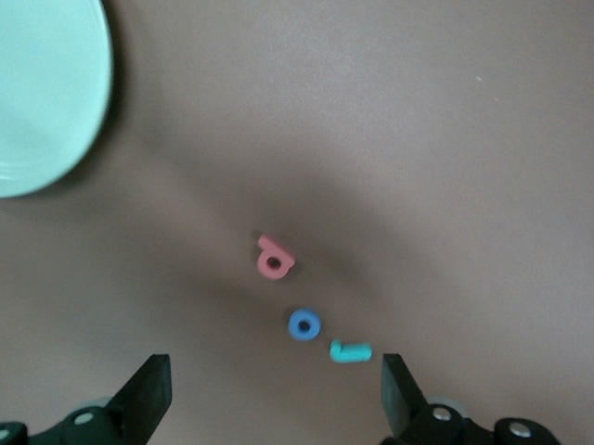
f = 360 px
Operator: How far is the spot at (161,405) from me, looking through this camera in inches? No need to be exact.
Robot: 5 in.
Operator: Depth of the spot at (84,375) from the viewer in inches? No need to be exact.
Robot: 13 in.
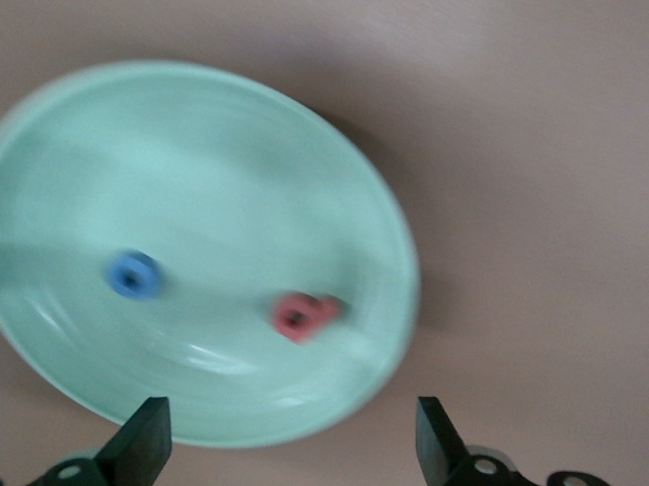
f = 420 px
Operator: How far is the spot at (350,482) from me, looking through this camera in inches? No need to be exact.
Robot: 11 in.
Operator: Depth of the spot at (480,144) from the viewer in inches? No need to be exact.
Robot: 7 in.
